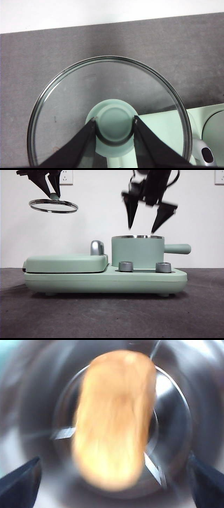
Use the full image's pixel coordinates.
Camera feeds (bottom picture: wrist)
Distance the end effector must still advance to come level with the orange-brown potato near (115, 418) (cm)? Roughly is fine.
That'd be 3 cm.
